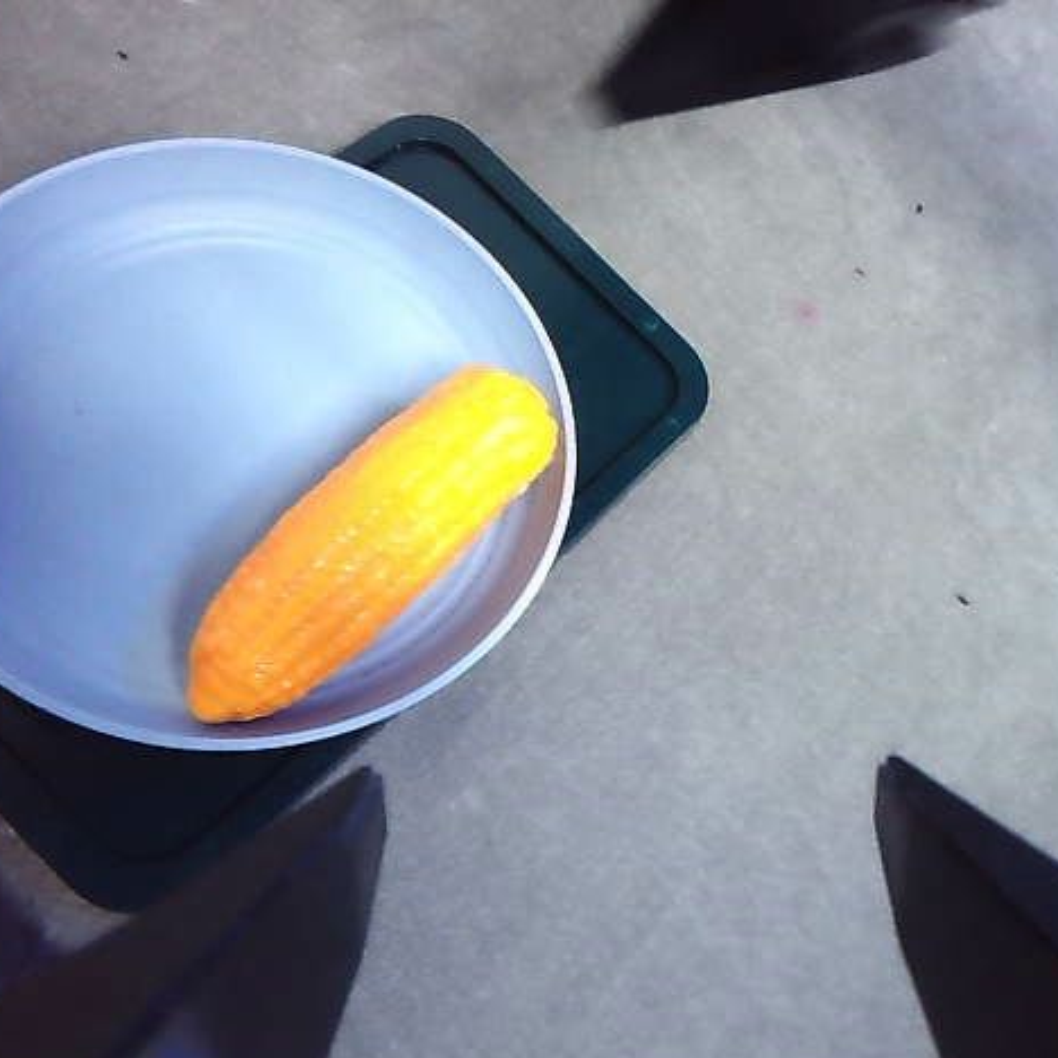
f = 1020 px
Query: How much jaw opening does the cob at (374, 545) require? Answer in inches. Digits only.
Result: 1.8
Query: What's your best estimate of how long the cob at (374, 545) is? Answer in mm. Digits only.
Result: 136
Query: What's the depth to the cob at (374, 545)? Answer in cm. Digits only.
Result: 29.3
